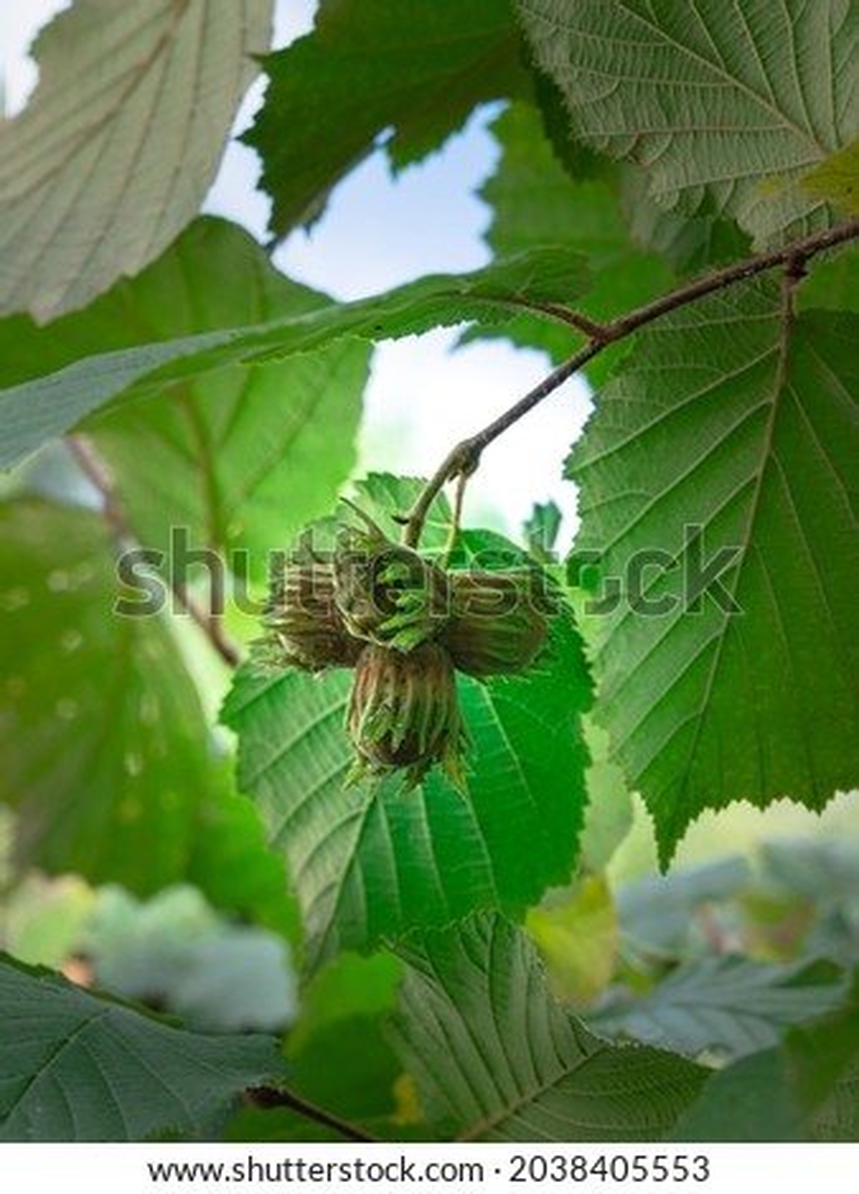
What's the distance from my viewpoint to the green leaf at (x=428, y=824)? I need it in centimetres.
55 cm, roughly.
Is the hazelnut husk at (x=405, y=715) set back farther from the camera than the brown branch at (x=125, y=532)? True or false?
false
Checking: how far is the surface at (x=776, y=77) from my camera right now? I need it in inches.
Looks like 20 in.
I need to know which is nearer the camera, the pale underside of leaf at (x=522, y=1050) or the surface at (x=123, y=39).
It looks like the pale underside of leaf at (x=522, y=1050) is nearer.
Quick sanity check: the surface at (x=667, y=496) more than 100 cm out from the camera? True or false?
false
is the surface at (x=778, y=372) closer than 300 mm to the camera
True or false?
false
